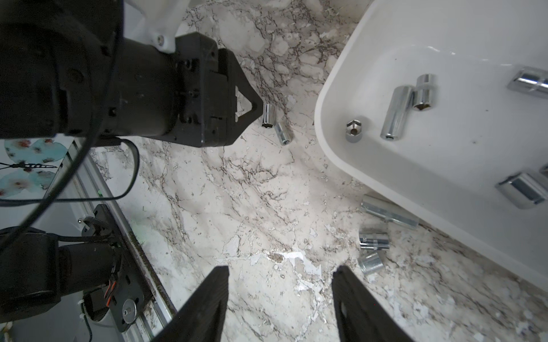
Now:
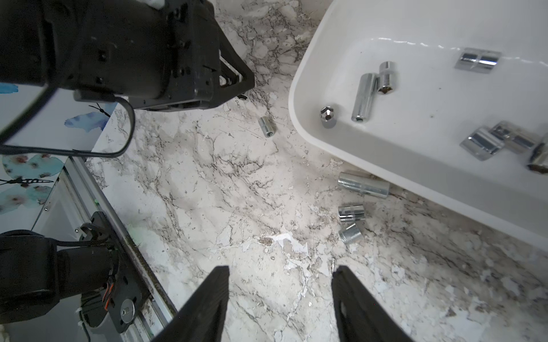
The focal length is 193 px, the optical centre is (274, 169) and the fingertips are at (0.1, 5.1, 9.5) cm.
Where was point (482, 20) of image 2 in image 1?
out of view
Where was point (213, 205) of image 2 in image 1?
[221, 212]
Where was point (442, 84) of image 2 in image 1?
[490, 106]
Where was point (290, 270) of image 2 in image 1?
[301, 292]
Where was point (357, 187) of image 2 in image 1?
[381, 214]
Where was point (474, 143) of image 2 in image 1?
[514, 190]
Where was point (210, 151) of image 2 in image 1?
[220, 153]
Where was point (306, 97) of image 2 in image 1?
[331, 108]
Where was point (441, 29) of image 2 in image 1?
[498, 42]
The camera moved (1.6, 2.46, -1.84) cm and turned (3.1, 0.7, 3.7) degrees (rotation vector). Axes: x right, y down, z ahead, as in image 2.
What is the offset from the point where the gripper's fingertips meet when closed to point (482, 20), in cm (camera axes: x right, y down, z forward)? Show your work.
Same point in image 1: out of view, so can't triangulate
Depth by eye: about 16.5 cm
Right of the camera: about 17.9 cm
Down from the camera: about -12.0 cm
From the fingertips = (right, down, depth) - fingertips = (17.9, -12.0, 16.5) - (0.1, 5.1, 9.5) = (17.8, -17.1, 7.0) cm
Between the fingers? no
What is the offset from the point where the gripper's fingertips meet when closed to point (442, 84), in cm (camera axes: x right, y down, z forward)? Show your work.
Same point in image 1: (490, 106)
Lens distortion: small
Corrected for the turn = (490, 106) rotated by (-3.1, -0.7, -3.7) degrees = (477, 105)
Shift in x = 477 - 442 = 35 px
Pixels from centre = 477 - 274 = 203 px
Depth = (focal length * move right - pixels from centre * move ahead) / shift = (193 * 1.6 - 203 * (-1.84)) / 35 = (308.8 - (-373.52)) / 35 = 682.32 / 35 = 19.5 cm
Right of the camera: about 17.0 cm
Down from the camera: about -8.1 cm
From the fingertips = (right, down, depth) - fingertips = (17.0, -8.1, 19.5) - (0.1, 5.1, 9.5) = (16.9, -13.2, 10.0) cm
Between the fingers? no
